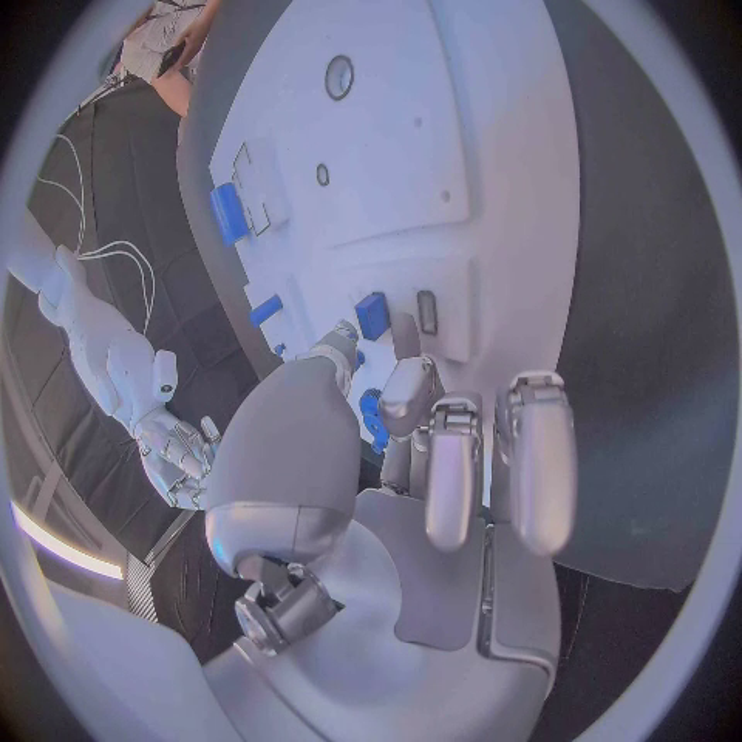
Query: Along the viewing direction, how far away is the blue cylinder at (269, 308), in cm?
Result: 21.7 cm
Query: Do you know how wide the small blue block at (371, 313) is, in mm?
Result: 19 mm
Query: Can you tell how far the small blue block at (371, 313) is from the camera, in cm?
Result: 13.1 cm
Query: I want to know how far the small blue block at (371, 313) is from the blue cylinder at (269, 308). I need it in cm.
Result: 14.7 cm
